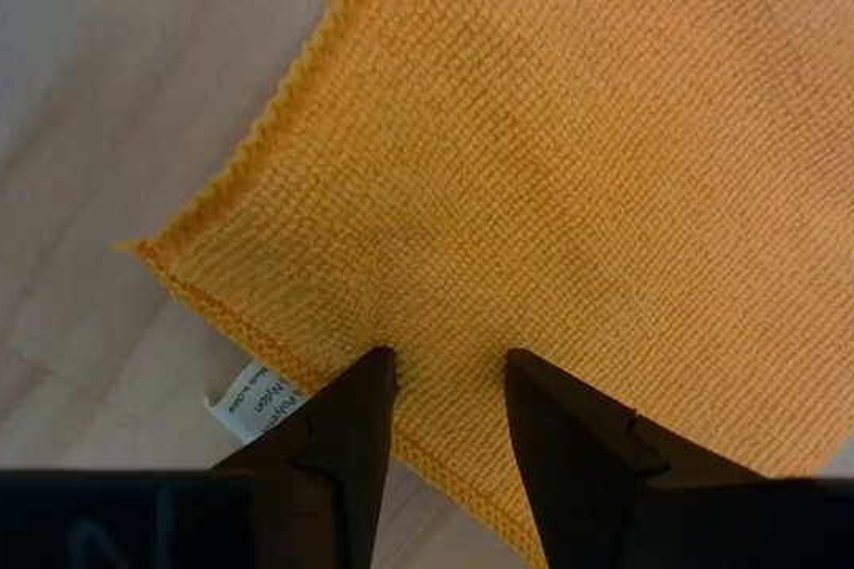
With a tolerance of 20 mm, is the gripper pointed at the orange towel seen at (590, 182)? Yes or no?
No
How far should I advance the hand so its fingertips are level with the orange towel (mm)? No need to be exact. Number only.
9
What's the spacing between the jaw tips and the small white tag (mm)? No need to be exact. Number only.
41
